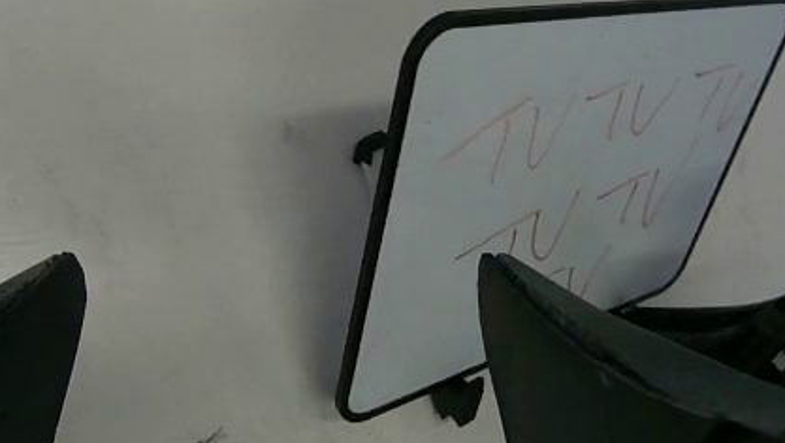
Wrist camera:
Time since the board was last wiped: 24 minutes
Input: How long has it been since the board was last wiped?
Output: It has been 24 minutes since the board was last wiped.
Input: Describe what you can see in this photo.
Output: A whiteboard with a black frame rests at an angle on a pale surface, with the letters "TV" written on it several times in reddish marker. Two dark gripper fingers reach in from the bottom of the view, and one of them covers part of the board.
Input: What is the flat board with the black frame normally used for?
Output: Writing with erasable markers
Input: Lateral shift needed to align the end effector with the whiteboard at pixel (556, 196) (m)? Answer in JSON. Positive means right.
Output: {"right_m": 0.130}
